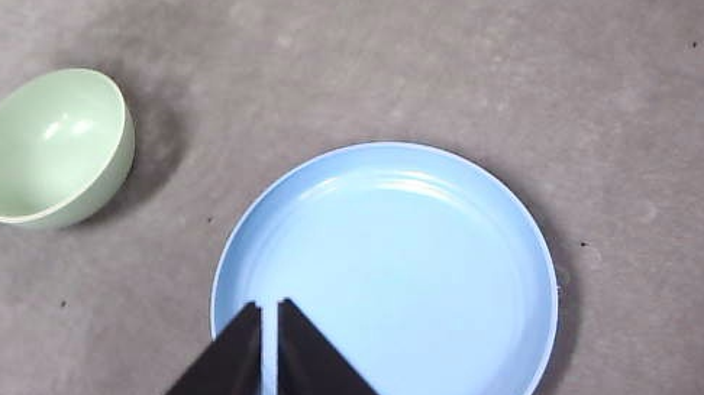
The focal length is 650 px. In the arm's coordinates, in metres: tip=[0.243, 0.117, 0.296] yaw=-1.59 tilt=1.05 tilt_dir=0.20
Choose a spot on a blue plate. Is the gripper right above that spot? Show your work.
Blue plate: pixel (387, 292)
Where the gripper would land: below the picture
Gap right in the picture ≈ -0.018 m
Gap up in the picture ≈ 0.128 m
Picture right, in the arm's axes = (cos(yaw), sin(yaw)) = (cos(-1.59), sin(-1.59)) = (-0.019, -1.000)
Picture up, in the arm's axes = (-sin(yaw), cos(yaw)) = (1.000, -0.019)
Move = gap right × picture right + gap up × picture up = -0.018 × (-0.019, -1.000) + 0.128 × (1.000, -0.019) = (0.128, 0.016) m
New position = tip + move = (0.243, 0.117) + (0.128, 0.016) = (0.371, 0.133) m
Length of the move = √(0.128² + 0.016²) = 0.129 m
Lined up (within 0.02 m)? 0.129 ≥ 0.02, so no
